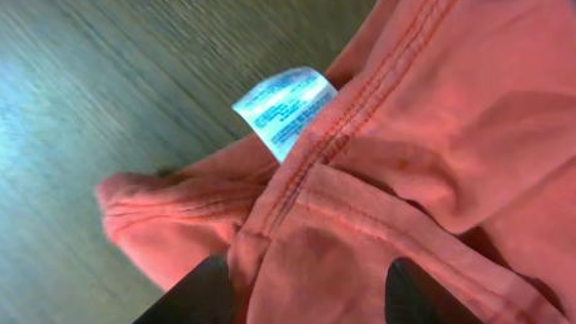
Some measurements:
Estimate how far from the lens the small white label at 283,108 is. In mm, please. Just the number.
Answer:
148
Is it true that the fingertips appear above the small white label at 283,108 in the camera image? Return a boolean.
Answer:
false
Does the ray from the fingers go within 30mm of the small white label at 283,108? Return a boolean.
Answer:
true
